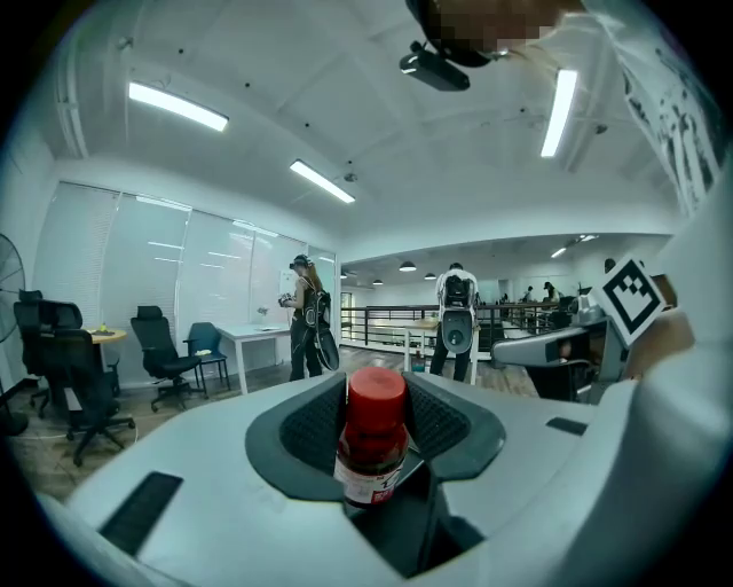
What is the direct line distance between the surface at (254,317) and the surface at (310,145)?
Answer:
Approx. 2.89 m.
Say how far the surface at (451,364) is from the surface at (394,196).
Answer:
Approx. 3.60 m.
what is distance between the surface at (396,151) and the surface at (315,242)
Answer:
Approx. 2.42 m.
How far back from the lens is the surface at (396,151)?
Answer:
Approx. 2.55 m.
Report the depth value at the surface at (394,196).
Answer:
Approx. 3.57 m.
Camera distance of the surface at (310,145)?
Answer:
Approx. 2.16 m.
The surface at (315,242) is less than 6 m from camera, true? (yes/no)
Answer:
Yes.
